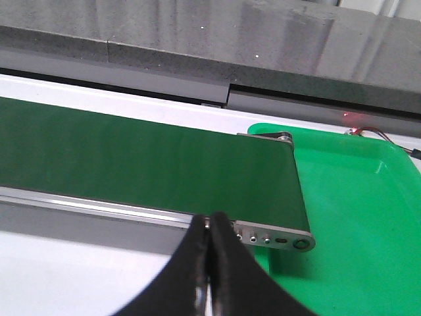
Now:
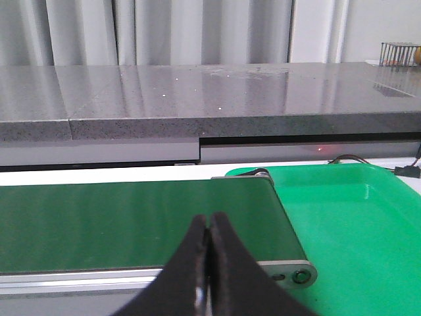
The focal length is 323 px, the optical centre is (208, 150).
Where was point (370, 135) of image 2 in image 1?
[399, 111]
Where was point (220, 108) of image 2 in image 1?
[257, 55]
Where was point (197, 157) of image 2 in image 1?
[224, 101]
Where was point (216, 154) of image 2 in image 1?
[243, 101]
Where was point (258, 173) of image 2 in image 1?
[282, 137]
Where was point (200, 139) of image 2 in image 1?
[231, 85]
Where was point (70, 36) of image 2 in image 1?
out of view
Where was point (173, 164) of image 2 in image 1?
[200, 104]
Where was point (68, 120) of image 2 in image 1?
[106, 42]
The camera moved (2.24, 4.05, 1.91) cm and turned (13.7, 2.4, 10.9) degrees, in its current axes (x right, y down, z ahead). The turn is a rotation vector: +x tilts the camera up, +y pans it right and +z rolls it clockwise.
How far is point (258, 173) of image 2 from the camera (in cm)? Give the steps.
In image 1: (282, 137)
Lens distortion: small
Without the rotation = (282, 137) rotated by (-13.7, -2.4, -10.9) degrees = (272, 202)
Parallax in y = 202 − 173 = 29 px
Pixels from centre = 202 − 150 = 52 px
Depth = (focal length × move down − pixels from centre × move ahead) ÷ parallax = (323 × 4.05 − 52 × 1.91) ÷ 29 = (1308.15 − 99.32) ÷ 29 = 1208.83 ÷ 29 = 41.7 cm
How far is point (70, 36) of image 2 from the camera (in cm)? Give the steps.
In image 1: out of view, so can't triangulate
Depth ≈ 109.2 cm
